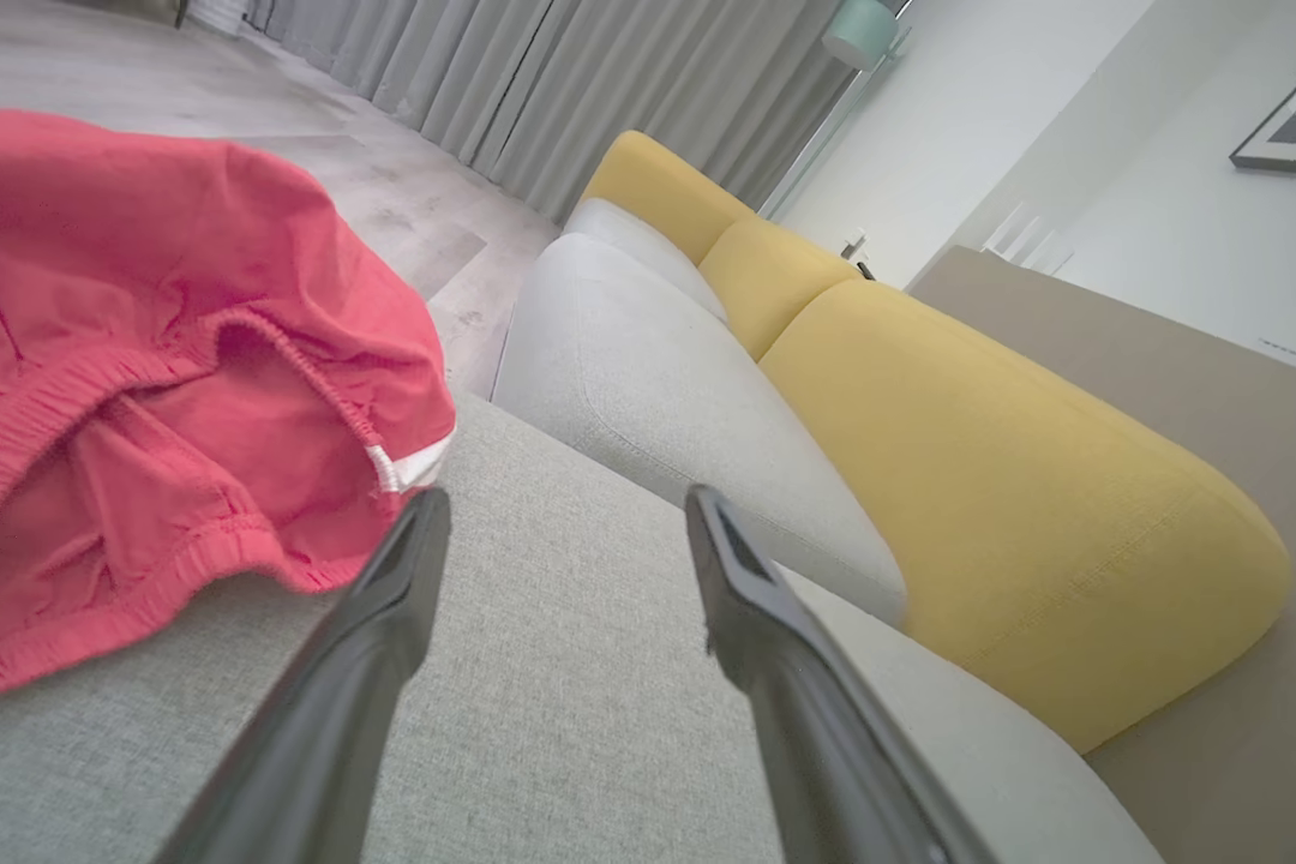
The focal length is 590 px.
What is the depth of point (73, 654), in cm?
15.3
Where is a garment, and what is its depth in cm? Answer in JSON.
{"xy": [71, 361], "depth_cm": 16.1}
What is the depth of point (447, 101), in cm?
325.2
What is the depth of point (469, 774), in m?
0.197
